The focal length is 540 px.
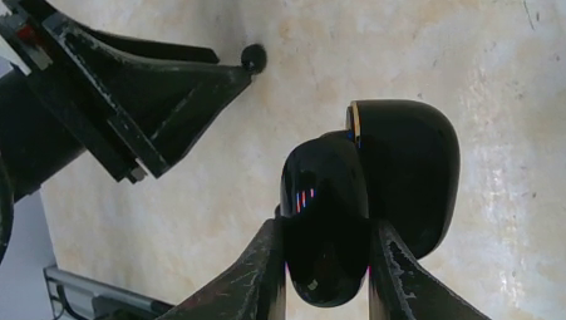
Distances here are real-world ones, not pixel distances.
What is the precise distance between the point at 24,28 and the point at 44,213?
643mm

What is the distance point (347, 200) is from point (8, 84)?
22.7 cm

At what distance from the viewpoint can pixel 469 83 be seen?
0.235 meters

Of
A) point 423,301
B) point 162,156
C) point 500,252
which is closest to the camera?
point 423,301

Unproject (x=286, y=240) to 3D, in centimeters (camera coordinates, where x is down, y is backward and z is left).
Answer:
(2.0, -13.5, -0.1)

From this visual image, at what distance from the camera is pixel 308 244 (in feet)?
0.428

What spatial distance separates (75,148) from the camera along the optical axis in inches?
12.01

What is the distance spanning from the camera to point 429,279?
0.101 metres

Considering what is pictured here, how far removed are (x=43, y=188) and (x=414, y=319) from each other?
0.779m

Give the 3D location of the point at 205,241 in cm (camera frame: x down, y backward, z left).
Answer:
(6.7, -45.7, 6.2)

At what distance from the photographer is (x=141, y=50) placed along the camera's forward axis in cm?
34.9

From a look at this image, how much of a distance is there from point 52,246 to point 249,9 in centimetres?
64.8

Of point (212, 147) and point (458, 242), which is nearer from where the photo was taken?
point (458, 242)

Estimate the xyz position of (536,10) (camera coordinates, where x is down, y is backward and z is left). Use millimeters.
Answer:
(-60, -205, -101)

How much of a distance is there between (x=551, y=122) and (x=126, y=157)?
0.714ft

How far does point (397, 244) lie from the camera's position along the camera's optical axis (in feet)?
0.407

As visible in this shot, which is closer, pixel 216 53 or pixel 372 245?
pixel 372 245

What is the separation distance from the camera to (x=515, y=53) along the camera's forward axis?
0.708ft

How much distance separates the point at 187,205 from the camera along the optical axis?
46.7cm

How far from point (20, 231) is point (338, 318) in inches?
25.32

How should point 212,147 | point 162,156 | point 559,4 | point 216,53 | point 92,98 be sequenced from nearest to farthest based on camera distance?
point 559,4
point 92,98
point 162,156
point 216,53
point 212,147

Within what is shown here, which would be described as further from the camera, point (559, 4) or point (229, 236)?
point (229, 236)

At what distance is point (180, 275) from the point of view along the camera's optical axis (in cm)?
50.7
